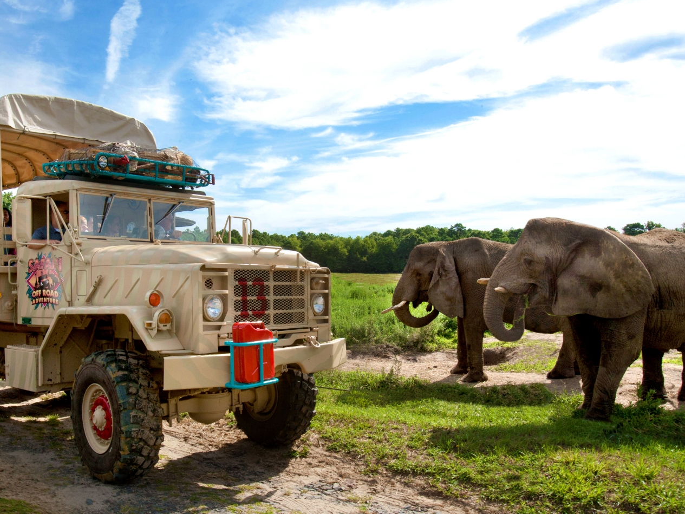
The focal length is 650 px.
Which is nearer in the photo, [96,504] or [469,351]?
[96,504]

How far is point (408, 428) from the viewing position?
7.86 metres

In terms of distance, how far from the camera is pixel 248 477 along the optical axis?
21.8 ft

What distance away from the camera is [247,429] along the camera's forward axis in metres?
7.83

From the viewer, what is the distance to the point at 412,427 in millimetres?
7862

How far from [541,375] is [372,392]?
4406 millimetres

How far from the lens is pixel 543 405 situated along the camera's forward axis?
31.7 ft

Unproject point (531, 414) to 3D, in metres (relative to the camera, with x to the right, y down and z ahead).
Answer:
(2.45, 2.07, 8.72)

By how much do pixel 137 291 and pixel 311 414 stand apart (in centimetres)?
248

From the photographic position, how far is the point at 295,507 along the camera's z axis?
18.9 feet

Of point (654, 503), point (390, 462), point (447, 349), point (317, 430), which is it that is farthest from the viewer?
point (447, 349)

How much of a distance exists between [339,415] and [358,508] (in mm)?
2849

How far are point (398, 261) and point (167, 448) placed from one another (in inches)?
1487

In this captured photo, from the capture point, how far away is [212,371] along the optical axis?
585cm

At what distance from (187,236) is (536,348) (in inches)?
410

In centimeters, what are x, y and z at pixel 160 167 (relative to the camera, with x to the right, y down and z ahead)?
(-233, -115, 812)

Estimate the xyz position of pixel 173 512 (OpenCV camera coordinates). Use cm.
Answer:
(-149, 225, 552)

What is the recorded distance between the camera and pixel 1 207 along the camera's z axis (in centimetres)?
789

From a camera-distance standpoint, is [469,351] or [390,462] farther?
[469,351]

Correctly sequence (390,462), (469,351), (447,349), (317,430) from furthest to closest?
1. (447,349)
2. (469,351)
3. (317,430)
4. (390,462)

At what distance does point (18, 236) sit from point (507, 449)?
19.7 feet

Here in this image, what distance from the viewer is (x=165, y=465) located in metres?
6.95

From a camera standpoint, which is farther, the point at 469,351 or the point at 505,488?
the point at 469,351
